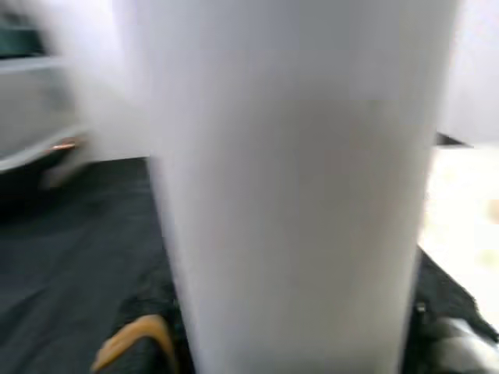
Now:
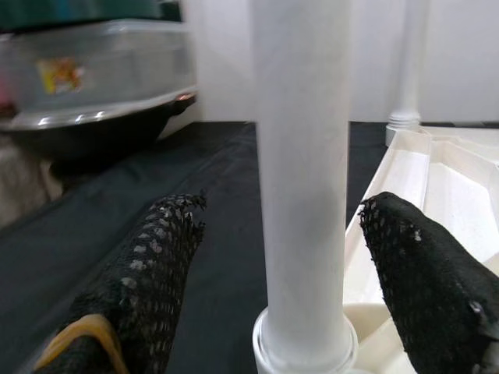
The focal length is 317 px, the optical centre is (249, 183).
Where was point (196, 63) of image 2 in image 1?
[78, 100]
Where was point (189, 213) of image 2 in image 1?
on the gripper
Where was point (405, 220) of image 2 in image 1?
on the gripper
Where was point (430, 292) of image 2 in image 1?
on the gripper
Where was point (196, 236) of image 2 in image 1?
on the gripper
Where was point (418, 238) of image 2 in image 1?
on the gripper
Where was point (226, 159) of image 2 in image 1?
[122, 219]
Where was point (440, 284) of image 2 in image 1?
on the gripper
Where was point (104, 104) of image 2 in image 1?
out of view
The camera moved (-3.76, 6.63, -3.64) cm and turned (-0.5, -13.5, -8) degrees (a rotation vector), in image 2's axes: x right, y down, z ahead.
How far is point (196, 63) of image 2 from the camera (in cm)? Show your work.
Match in image 1: (78, 100)
Lens distortion: small
Corrected for the turn = (78, 100) rotated by (0.5, 13.5, 8) degrees = (176, 88)
Disparity in y = 88 − 63 = 25 px
Pixels from centre = 88 − 183 = -95 px
Depth = (focal length × move down − pixels from centre × move ahead) ÷ disparity = (317 × 6.63 − (-95) × (-3.64)) ÷ 25 = (2101.71 − 345.8) ÷ 25 = 1755.91 ÷ 25 = 70.2 cm
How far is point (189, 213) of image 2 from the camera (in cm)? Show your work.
Match in image 1: it moves with the camera, so can't triangulate
Estimated depth ≈ 9.0 cm
